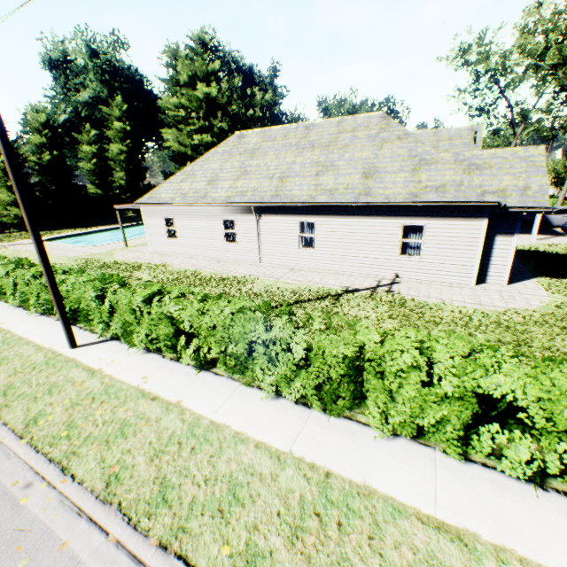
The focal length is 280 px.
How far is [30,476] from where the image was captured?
4.80 meters

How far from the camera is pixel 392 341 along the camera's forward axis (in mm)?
5141

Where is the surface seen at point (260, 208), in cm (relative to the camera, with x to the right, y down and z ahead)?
(-124, -410, 1552)

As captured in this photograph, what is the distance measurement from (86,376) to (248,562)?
5.85 metres

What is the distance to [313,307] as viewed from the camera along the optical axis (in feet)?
34.7

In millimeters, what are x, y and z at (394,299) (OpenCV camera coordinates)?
(4293, 599, 10945)

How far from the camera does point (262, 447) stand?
4.99 m

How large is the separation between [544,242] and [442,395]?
20831 mm

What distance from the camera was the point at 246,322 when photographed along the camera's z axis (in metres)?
6.01

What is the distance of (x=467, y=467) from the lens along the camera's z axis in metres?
4.52

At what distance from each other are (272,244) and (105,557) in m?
13.6

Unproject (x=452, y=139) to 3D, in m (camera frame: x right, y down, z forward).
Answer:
(12.98, -11.07, 21.80)

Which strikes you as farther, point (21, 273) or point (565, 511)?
point (21, 273)

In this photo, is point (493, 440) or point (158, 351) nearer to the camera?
point (493, 440)

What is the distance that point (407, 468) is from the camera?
4.55m

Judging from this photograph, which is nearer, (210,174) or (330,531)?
(330,531)

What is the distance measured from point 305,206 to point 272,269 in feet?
12.2

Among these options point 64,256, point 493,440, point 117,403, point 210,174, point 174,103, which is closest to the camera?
point 493,440

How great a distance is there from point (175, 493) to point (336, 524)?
2397 mm

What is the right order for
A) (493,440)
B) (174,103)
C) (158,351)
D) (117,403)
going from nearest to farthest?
1. (493,440)
2. (117,403)
3. (158,351)
4. (174,103)

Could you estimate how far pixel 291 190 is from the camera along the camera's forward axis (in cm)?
1477

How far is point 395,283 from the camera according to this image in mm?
12555

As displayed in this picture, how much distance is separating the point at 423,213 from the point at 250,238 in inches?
356
